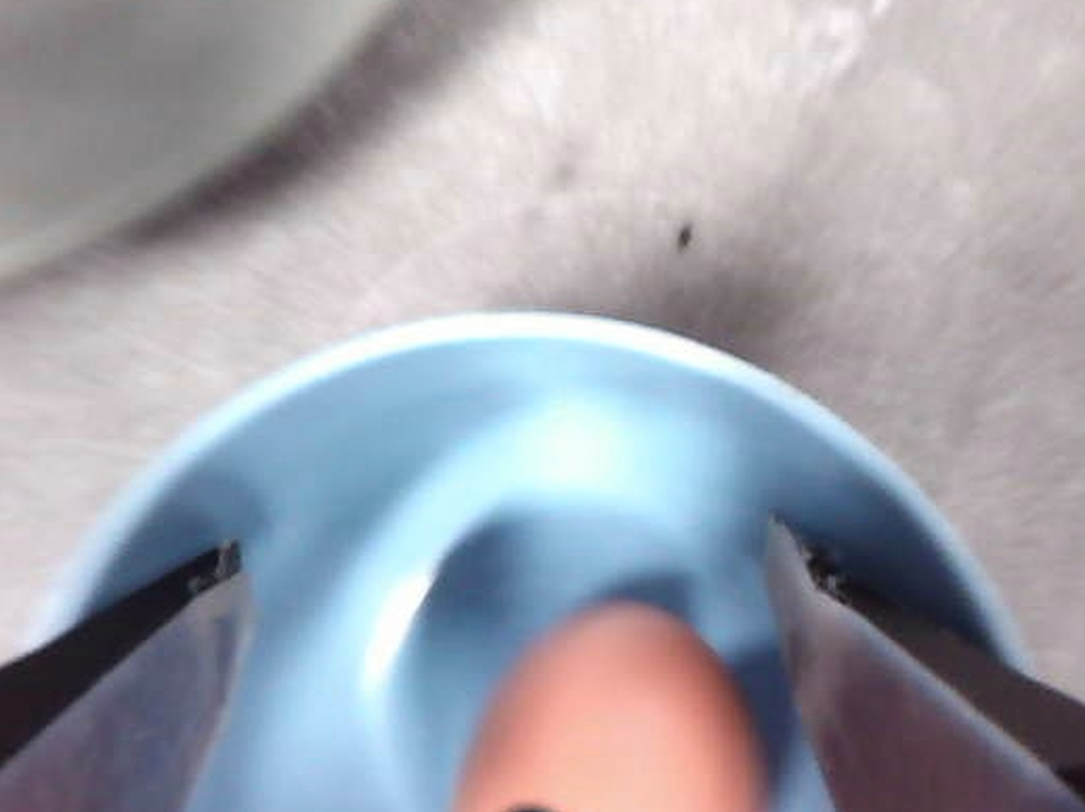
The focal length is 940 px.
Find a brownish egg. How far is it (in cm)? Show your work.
Position in the image: (618, 748)
Edges: (483, 718), (763, 774)
Size in pixels = √((763 − 483)² + (774 − 718)²) = 286 px
Actual size ≈ 3.7 cm
Depth = focal length × actual size ÷ size in pixels = 940 × 3.7 ÷ 286 = 12.2 cm
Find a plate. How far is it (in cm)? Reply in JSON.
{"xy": [311, 515], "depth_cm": 13.8}
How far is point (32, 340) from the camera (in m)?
0.172
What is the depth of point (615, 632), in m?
0.129
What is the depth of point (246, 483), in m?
0.122
